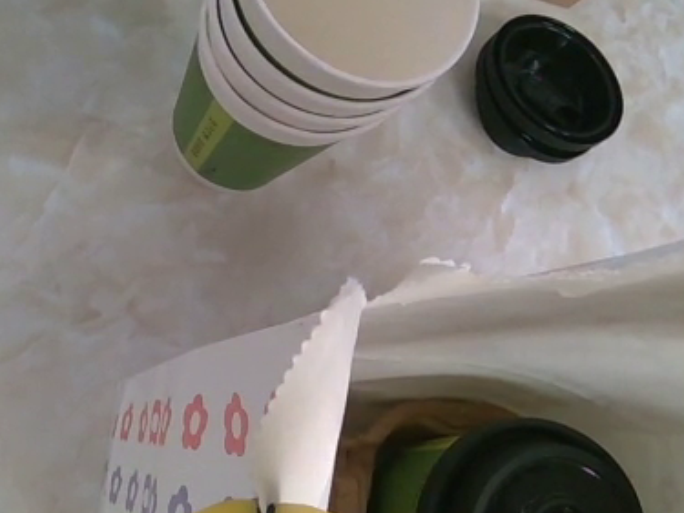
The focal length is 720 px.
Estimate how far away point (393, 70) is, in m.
0.274
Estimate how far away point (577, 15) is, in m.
0.484
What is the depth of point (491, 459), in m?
0.255
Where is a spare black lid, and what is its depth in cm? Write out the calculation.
Pixel: (548, 86)
Edge pixels: (489, 39), (595, 145)
Span in the image = sqrt((595 - 489)^2 + (145 - 39)^2) = 150 px
Real span: about 8.7 cm
Depth = focal length * real span / span in the image = 720 * 8.7 / 150 = 41.8 cm
